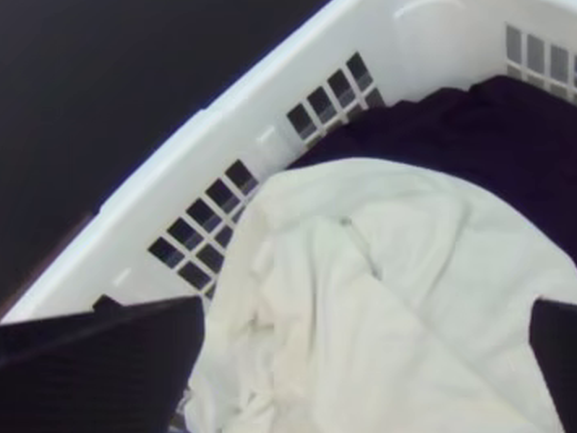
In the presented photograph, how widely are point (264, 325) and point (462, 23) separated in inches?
11.13

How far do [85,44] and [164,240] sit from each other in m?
0.649

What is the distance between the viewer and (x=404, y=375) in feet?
1.011

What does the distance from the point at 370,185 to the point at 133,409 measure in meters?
0.313

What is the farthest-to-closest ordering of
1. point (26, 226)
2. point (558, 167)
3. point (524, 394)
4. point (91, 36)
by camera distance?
point (26, 226) → point (91, 36) → point (558, 167) → point (524, 394)

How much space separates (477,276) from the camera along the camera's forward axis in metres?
0.322

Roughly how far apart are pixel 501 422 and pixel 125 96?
940mm

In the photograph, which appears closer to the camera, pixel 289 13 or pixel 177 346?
pixel 177 346

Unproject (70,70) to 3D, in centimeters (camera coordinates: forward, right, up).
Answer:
(93.5, -40.1, 25.3)

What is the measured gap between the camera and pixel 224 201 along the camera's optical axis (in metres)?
0.444

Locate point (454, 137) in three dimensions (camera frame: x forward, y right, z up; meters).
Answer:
(0.418, 0.129, 0.061)

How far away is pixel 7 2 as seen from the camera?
790mm

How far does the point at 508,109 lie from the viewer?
1.339ft

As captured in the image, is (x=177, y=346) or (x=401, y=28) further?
(x=401, y=28)

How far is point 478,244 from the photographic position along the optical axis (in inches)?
13.08

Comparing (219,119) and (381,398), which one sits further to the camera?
(219,119)

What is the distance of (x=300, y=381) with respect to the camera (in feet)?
1.128

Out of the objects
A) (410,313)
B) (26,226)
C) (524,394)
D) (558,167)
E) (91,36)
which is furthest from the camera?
(26,226)

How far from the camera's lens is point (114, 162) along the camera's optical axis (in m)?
1.116

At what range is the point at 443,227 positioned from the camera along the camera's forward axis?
342mm

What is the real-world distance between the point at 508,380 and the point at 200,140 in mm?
264

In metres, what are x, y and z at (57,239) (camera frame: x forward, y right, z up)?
(1.149, -0.506, -0.056)

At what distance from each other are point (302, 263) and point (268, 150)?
110 mm
